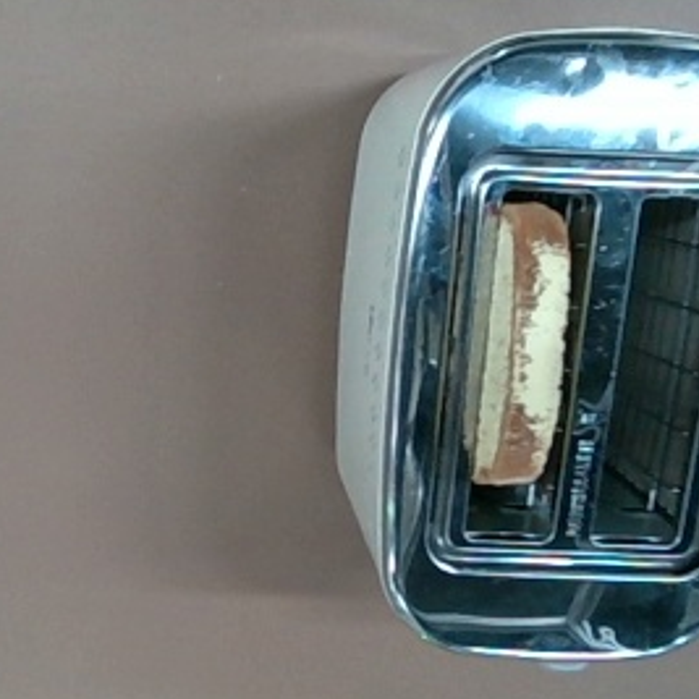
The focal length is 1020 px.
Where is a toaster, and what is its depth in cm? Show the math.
Position in the image: (394, 354)
Edge pixels: (534, 655), (600, 32)
Apparent size = √((600 - 534)² + (655 - 32)²) = 626 px
Actual size ≈ 24.5 cm
Distance from the camera = focal length · actual size / apparent size = 1020 · 24.5 / 626 = 39.9 cm
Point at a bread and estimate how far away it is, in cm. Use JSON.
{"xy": [519, 333], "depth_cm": 34.5}
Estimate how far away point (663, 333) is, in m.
0.431
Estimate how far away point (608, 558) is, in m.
0.413
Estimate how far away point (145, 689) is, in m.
0.631
